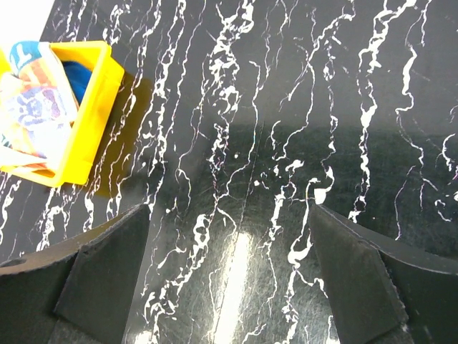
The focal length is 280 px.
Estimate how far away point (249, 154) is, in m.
0.376
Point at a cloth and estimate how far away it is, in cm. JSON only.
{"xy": [39, 104], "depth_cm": 45.2}
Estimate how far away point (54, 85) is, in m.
0.458
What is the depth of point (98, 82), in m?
0.448
